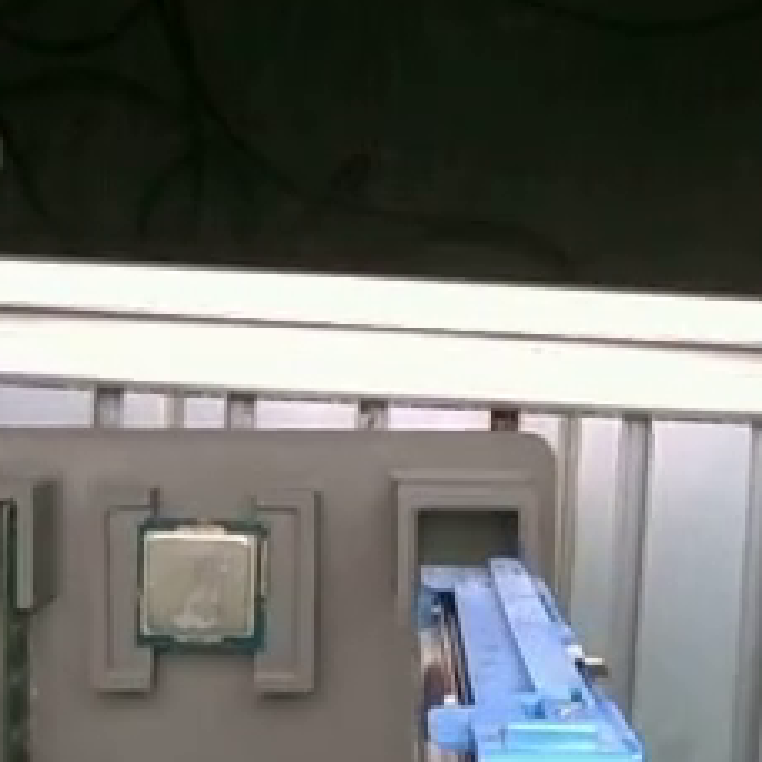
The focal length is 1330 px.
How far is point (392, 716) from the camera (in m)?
0.392
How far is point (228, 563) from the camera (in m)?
0.378
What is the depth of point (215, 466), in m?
0.387
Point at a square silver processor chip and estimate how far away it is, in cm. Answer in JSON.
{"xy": [205, 589], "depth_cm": 37.8}
